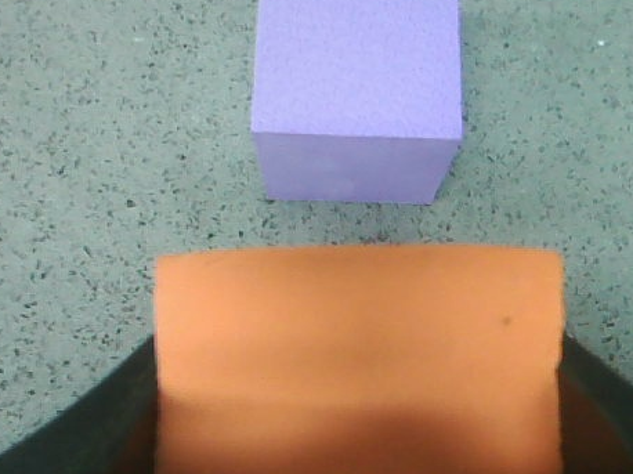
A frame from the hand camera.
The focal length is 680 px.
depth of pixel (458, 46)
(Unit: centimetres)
About 19.6 centimetres.
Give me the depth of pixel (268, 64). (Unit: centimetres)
That's 19.5 centimetres.
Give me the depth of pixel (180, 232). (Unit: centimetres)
The camera is 24.3 centimetres from pixel (180, 232).
